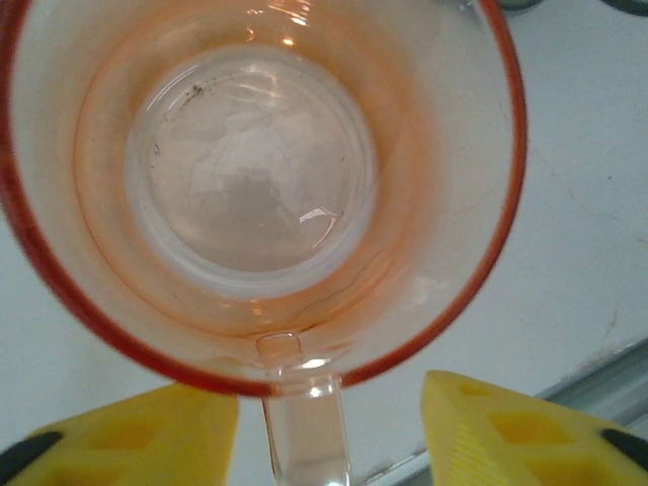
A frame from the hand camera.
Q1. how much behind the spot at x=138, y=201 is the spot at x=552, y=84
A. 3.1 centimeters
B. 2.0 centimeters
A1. A. 3.1 centimeters

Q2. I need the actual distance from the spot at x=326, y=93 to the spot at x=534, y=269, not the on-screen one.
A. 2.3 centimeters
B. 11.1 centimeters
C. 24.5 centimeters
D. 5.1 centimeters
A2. B. 11.1 centimeters

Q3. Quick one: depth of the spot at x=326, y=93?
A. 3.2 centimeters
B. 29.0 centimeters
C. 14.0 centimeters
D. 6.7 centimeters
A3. C. 14.0 centimeters

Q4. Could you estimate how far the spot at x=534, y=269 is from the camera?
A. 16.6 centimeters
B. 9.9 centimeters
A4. A. 16.6 centimeters

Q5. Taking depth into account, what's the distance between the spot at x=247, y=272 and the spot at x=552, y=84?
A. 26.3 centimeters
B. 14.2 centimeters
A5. B. 14.2 centimeters

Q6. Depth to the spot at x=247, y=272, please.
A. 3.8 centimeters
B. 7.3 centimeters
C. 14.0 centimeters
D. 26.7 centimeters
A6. C. 14.0 centimeters

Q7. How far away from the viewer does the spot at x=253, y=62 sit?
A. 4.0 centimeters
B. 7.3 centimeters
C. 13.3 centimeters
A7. C. 13.3 centimeters

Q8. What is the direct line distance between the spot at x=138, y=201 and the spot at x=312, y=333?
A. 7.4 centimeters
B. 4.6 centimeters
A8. A. 7.4 centimeters

